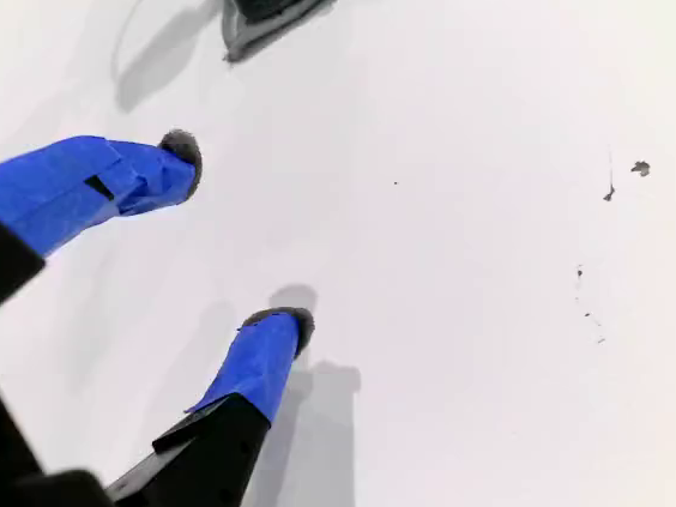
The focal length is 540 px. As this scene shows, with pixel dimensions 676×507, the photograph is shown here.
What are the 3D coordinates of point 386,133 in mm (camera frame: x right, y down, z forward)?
(14, -34, 153)

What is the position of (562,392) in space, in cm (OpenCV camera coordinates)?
(4.8, 3.0, 11.7)

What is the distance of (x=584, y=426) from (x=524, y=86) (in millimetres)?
82

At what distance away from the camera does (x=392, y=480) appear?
5.12 inches

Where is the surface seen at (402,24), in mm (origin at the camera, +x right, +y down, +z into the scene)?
(19, -66, 158)

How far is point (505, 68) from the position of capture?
0.141 metres

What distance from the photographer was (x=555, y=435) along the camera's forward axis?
116 millimetres

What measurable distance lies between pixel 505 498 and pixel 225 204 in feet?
0.383

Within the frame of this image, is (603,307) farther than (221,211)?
No

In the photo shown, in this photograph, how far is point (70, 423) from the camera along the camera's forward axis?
18.6 cm

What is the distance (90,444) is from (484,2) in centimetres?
18.1

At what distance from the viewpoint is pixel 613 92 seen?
0.127 metres

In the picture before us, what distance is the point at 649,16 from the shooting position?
127 millimetres

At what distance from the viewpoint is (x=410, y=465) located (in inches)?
5.07

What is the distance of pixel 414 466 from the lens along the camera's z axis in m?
0.128

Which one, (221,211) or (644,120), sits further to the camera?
(221,211)

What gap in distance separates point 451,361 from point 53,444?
14.5cm

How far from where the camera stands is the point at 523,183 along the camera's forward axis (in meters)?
0.132

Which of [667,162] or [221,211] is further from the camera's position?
[221,211]

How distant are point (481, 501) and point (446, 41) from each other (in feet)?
0.385

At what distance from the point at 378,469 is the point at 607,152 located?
0.092m
